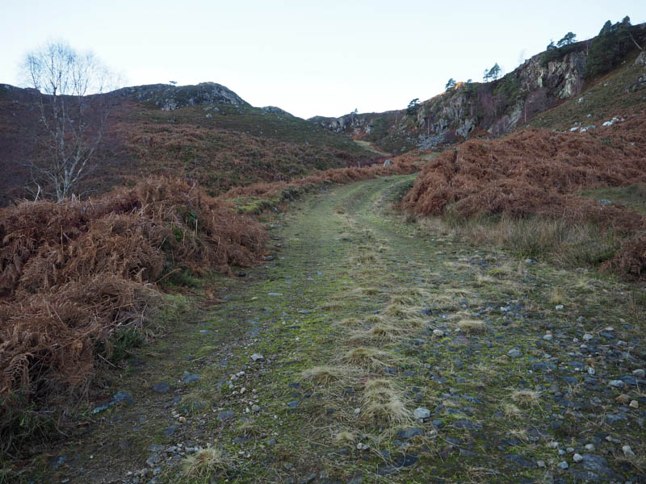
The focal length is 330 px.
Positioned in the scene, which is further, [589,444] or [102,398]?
[102,398]

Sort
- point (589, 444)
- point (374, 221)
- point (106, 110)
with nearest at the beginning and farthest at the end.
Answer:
point (589, 444) < point (374, 221) < point (106, 110)

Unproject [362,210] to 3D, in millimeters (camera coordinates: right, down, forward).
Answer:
(1960, -1597, 16484)

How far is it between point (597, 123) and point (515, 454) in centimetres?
3833

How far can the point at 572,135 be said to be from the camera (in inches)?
801

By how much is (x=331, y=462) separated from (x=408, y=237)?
358 inches

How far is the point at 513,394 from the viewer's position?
2.86 metres

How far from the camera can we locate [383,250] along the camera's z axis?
8766 millimetres

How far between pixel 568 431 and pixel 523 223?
810 centimetres

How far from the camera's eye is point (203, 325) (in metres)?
4.66

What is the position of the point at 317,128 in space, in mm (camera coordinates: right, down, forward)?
(-1003, -21673, 62906)

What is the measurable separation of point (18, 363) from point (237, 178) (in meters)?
26.3

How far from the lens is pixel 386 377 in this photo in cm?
323

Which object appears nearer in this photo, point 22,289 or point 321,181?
point 22,289

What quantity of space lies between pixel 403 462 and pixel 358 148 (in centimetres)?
5763

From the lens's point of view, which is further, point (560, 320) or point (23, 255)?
point (23, 255)

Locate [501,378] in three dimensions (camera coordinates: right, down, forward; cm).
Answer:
(170, 130, 314)

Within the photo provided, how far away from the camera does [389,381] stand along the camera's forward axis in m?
3.09

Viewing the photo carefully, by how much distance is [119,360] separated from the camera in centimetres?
355

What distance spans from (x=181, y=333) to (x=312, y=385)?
2.17 m

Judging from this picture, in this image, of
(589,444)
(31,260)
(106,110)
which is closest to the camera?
(589,444)

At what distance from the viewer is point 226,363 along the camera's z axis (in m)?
3.64

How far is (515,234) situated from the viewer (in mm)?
8555
